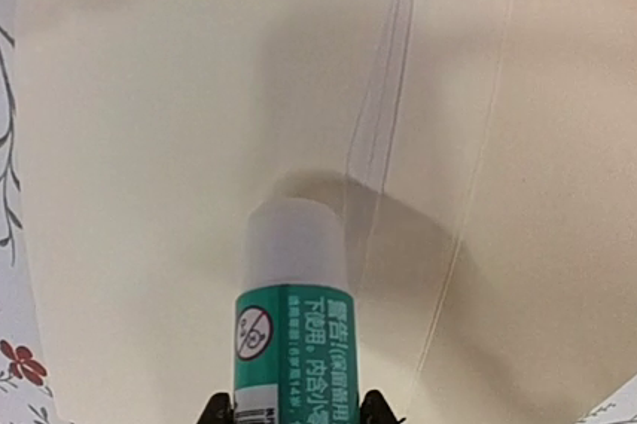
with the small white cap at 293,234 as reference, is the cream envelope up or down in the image Up.
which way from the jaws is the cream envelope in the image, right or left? Left.
